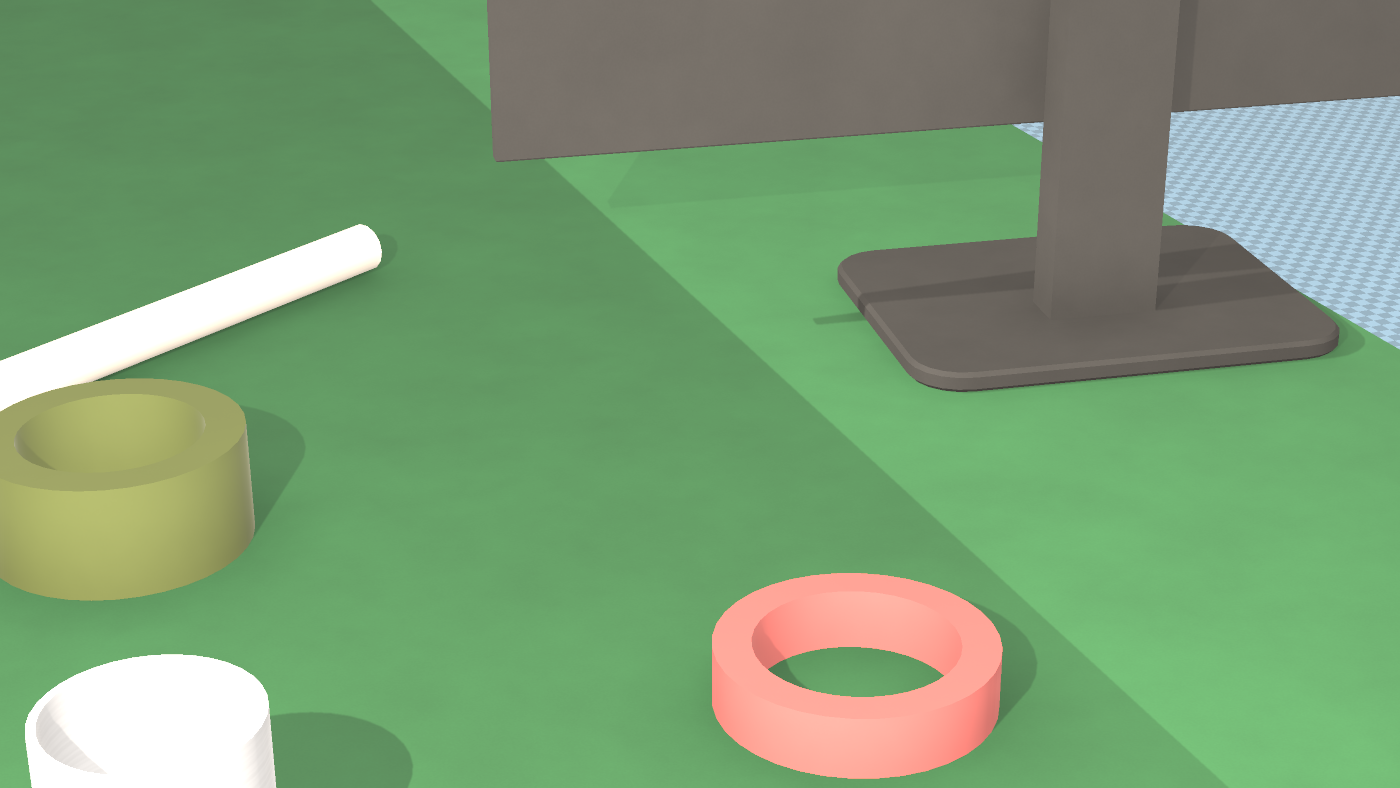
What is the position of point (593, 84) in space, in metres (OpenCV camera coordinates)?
(-0.049, -0.143, 1.106)

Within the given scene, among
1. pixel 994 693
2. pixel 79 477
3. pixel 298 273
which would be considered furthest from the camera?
pixel 298 273

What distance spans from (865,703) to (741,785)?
51 mm

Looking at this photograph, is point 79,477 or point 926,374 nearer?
point 79,477

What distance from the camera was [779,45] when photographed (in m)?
1.12

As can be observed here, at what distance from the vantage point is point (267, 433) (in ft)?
3.56

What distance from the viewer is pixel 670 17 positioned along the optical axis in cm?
110.2

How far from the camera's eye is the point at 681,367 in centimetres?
115.2

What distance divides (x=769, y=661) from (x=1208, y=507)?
23.1 centimetres

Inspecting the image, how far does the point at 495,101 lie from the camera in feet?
3.61

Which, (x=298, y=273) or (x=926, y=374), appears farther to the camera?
(x=298, y=273)

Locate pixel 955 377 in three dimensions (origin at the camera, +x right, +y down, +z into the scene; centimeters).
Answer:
(12.0, -0.8, 112.0)

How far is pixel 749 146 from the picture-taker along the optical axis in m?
1.46

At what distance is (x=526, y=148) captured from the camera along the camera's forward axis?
1.11m

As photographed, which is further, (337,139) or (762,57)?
(337,139)

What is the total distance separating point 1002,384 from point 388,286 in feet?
1.09

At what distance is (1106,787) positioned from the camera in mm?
820

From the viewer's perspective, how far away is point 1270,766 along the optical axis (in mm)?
832

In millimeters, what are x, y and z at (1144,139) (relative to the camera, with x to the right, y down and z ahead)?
(214, -122, 1151)

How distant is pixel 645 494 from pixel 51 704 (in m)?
0.36

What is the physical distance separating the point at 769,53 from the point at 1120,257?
0.670 feet

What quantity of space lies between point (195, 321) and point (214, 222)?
0.19m

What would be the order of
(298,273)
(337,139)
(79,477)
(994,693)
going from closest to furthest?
(994,693)
(79,477)
(298,273)
(337,139)
